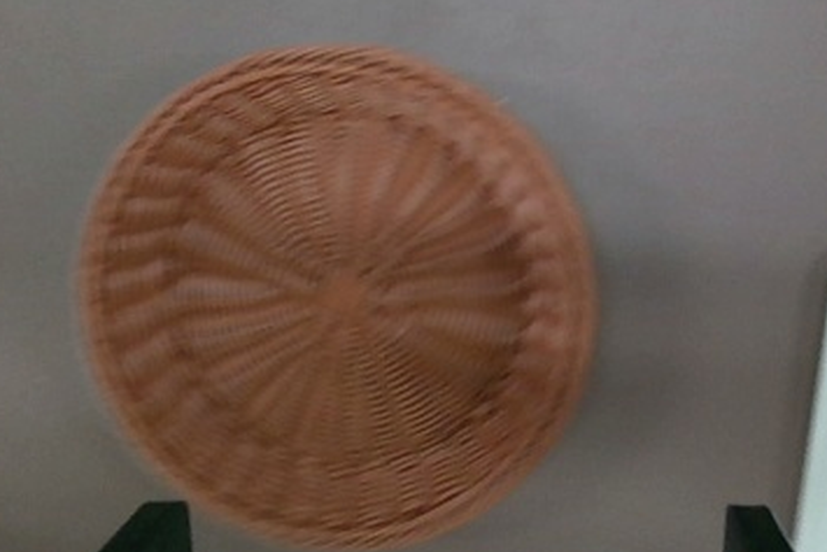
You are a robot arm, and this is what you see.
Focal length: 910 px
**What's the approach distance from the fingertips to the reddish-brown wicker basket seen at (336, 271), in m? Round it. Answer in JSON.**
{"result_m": 0.39}

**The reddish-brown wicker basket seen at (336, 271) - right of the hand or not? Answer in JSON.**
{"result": false}

